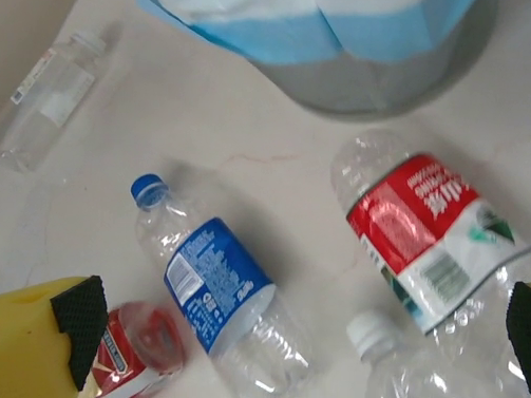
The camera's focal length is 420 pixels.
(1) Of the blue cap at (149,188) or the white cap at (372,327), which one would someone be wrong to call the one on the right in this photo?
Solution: the blue cap
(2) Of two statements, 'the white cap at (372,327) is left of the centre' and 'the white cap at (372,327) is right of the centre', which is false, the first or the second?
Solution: the first
